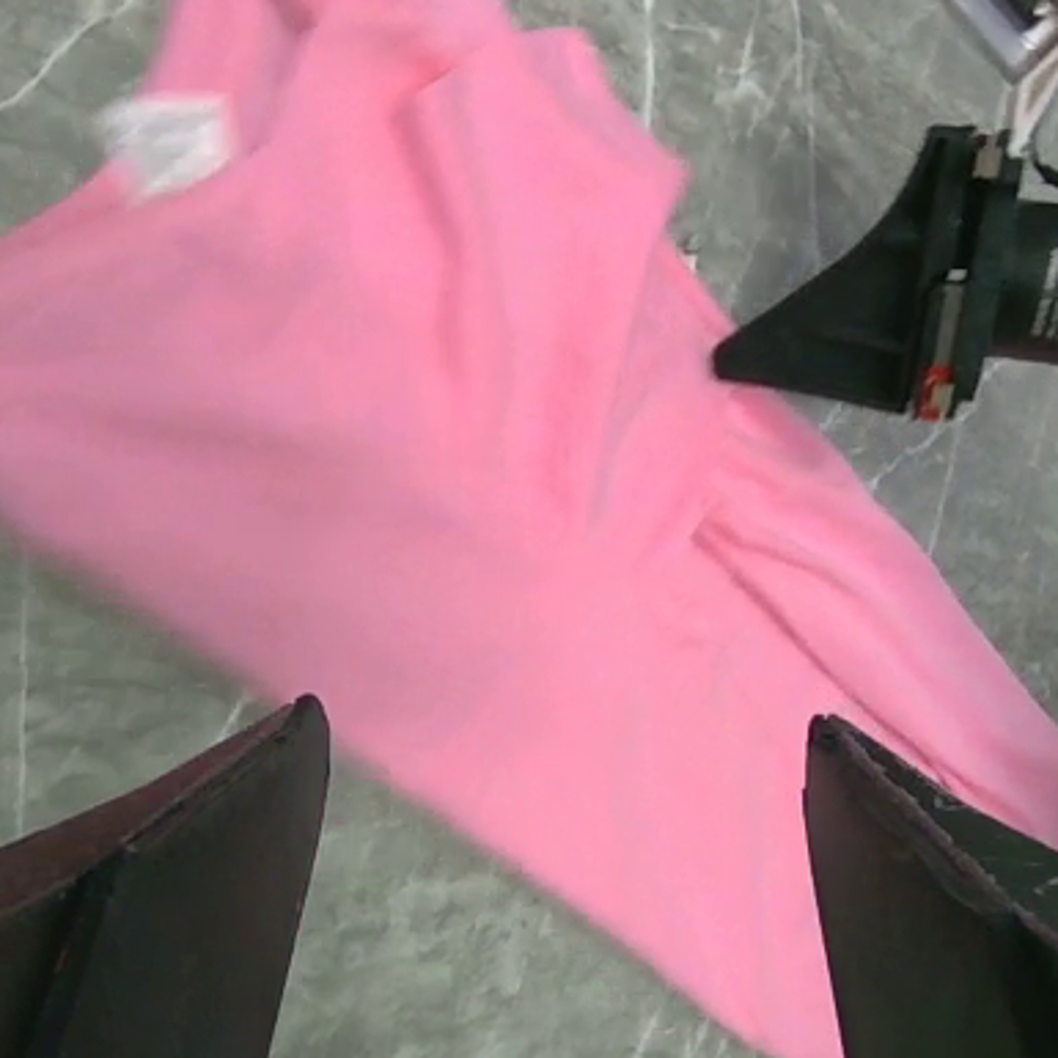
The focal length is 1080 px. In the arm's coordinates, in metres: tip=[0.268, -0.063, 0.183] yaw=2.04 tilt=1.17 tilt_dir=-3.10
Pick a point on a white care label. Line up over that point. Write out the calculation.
White care label: pixel (166, 138)
Going straight down, the gripper lands at: (114, 725)
Gap right in the image ≈ 0.001 m
Gap up in the image ≈ 0.157 m
Image right, in the arm's axes = (cos(yaw), sin(yaw)) = (cos(2.04), sin(2.04)) = (-0.452, 0.892)
Image up, in the arm's axes = (-sin(yaw), cos(yaw)) = (-0.892, -0.452)
Move = gap right * image right + gap up * image up = 0.001 * (-0.452, 0.892) + 0.157 * (-0.892, -0.452) = (-0.140, -0.070) m
Target = tip + move = (0.268, -0.063) + (-0.140, -0.070) = (0.128, -0.133) m
Length of the move = sqrt((-0.140)^2 + (-0.070)^2) = 0.157 m
Lined up to begin with (within 0.02 m)? 0.157 >= 0.02, so no
